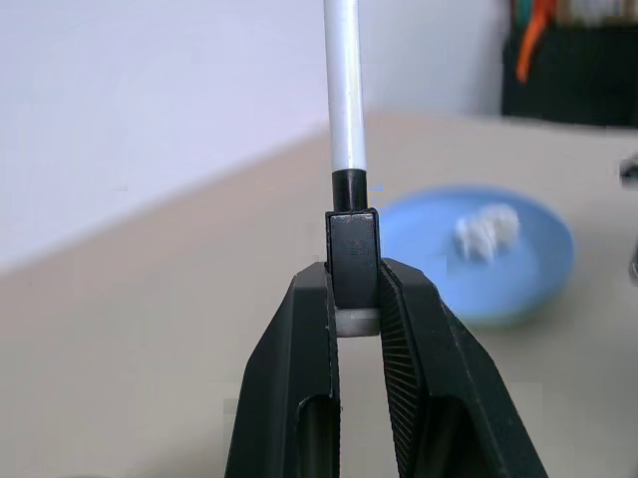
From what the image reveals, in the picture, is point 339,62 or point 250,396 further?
point 339,62

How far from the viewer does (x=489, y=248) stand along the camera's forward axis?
35.1 cm

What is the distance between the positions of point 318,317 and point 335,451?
0.022 meters

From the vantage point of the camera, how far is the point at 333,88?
100 mm

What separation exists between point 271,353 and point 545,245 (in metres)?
0.330

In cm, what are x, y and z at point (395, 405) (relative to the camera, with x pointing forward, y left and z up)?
(7.3, -1.4, -3.1)

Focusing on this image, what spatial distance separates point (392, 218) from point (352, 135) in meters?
0.323

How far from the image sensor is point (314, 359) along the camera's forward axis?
0.063m

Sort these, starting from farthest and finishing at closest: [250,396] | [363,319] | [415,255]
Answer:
[415,255] → [363,319] → [250,396]

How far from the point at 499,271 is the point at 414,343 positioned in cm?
29.3

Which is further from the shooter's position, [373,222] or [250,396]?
[373,222]

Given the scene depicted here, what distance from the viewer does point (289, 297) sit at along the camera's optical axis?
0.078m

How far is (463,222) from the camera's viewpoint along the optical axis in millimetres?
389

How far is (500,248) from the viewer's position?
1.149 ft

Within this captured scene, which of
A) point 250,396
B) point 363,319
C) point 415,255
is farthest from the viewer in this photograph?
point 415,255

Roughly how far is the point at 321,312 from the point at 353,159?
4.4 centimetres

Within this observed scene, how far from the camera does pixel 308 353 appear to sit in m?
0.064

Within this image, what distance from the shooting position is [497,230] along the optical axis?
369mm

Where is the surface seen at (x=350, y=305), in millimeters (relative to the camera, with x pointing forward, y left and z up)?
(94, -7, -15)

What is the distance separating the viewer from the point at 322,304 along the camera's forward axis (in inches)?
2.93

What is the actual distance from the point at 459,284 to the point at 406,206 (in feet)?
0.417

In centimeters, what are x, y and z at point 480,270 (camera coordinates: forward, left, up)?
(33.3, -13.8, -2.5)
